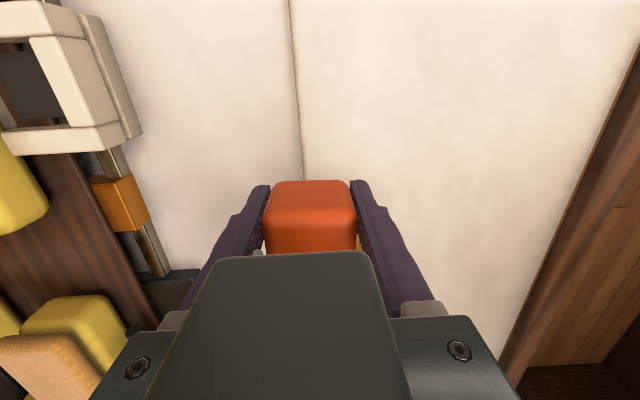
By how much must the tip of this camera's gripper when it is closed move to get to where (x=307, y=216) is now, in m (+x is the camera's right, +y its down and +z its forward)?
(0.000, 0.012, -0.043)

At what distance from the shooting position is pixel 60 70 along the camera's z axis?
0.185 m

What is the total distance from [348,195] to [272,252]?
5.2 cm

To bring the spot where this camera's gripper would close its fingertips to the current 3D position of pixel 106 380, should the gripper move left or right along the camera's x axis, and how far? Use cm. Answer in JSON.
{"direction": "left", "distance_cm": 3.7}

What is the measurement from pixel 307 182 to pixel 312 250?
0.045 meters

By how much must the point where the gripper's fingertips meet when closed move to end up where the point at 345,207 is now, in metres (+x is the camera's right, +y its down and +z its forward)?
(0.019, 0.008, -0.039)

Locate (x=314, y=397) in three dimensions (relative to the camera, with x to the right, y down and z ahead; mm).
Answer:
(-1, 22, 28)

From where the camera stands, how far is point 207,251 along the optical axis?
335mm

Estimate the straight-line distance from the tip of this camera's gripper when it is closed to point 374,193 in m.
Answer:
0.135

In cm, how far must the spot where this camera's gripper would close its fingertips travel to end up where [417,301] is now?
10.5

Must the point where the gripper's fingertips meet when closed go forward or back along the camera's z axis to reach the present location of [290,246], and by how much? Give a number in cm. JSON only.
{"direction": "back", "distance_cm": 3.8}

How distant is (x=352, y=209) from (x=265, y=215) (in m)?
0.044

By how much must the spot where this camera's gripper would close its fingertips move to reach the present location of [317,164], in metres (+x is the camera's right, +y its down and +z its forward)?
(0.003, -0.033, 0.100)

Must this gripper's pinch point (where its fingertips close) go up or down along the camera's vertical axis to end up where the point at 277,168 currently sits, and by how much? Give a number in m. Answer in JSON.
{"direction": "up", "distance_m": 0.031}

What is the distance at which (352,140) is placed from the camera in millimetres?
258

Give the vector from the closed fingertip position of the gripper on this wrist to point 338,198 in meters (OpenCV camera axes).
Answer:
(0.016, 0.003, -0.031)

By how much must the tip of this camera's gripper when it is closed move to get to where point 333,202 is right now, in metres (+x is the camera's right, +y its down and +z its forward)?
(0.013, 0.005, -0.035)

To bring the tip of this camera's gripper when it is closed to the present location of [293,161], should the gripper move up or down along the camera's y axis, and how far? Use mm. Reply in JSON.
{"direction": "up", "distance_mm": 38}

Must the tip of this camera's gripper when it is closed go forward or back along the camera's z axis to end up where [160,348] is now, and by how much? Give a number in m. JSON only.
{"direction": "back", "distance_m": 0.111}

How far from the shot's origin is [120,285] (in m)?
0.308
